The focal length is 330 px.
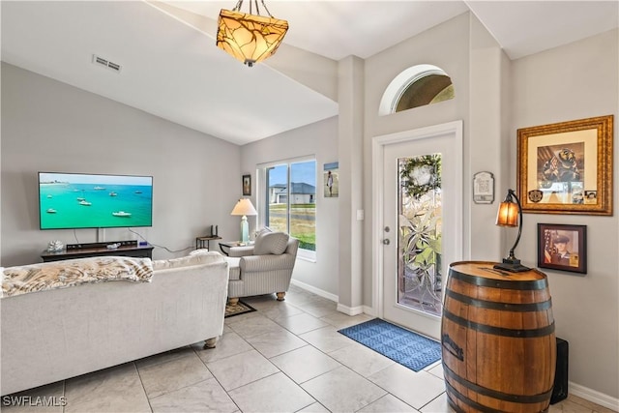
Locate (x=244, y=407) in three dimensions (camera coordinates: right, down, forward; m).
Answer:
(-0.40, 1.25, 2.04)

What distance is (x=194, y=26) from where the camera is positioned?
299cm

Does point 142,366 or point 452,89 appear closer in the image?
point 142,366

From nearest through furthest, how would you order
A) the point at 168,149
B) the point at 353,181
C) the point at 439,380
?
the point at 439,380 < the point at 353,181 < the point at 168,149

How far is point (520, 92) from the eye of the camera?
2455 millimetres

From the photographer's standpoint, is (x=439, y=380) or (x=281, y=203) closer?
(x=439, y=380)

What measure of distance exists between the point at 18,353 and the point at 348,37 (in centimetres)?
355

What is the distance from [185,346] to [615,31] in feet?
12.6

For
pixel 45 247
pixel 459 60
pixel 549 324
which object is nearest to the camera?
pixel 549 324

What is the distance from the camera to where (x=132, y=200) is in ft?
17.0

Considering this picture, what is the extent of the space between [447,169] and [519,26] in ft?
3.83

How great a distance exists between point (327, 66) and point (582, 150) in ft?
8.33

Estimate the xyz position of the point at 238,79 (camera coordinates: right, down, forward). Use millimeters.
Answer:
(-812, -1447, 3760)

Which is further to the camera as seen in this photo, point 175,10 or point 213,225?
point 213,225

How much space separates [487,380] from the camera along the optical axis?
1.78 m

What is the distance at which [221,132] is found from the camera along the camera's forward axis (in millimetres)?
5781

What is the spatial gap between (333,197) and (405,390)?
243 centimetres

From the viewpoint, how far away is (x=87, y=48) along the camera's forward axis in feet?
12.1

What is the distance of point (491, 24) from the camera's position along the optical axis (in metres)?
2.23

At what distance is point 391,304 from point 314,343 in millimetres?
982

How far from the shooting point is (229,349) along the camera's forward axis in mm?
2801

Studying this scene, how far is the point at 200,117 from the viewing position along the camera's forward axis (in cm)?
522

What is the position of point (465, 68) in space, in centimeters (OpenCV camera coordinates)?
(130, -115, 275)
